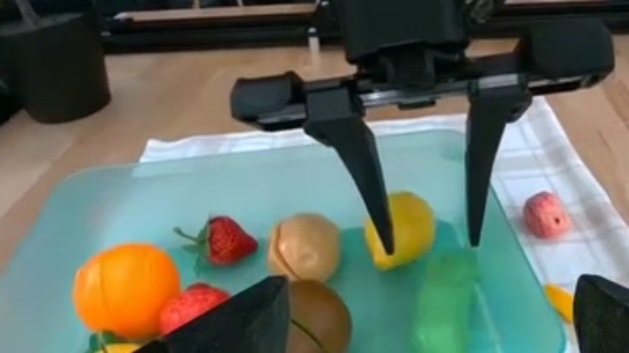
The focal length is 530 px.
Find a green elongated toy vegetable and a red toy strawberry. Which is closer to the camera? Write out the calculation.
Green elongated toy vegetable: pixel (444, 309), depth: about 28.0 cm
Red toy strawberry: pixel (227, 241), depth: about 33.4 cm
Comparison: 28.0 < 33.4
Answer: green elongated toy vegetable
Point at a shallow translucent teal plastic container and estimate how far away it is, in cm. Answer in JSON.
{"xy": [67, 231], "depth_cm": 31.0}
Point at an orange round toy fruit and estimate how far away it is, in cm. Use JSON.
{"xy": [124, 287], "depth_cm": 27.9}
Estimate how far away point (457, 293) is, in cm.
28.5
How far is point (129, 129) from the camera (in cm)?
52.3
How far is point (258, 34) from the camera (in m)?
0.678
